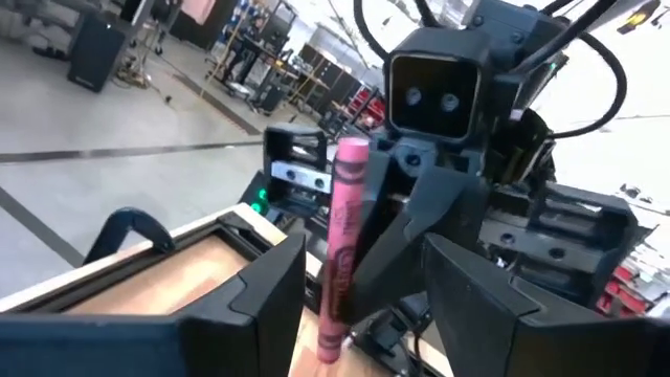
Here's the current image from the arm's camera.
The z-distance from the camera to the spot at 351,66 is 5.18 m.
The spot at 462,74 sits 0.15 m from the camera.
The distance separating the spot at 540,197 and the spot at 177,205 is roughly 2.43 m.
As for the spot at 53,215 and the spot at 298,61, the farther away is the spot at 298,61.
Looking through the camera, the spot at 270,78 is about 5.49 m away.
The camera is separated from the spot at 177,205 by 2.28 m.
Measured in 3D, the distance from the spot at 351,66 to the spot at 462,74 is 5.36 m.
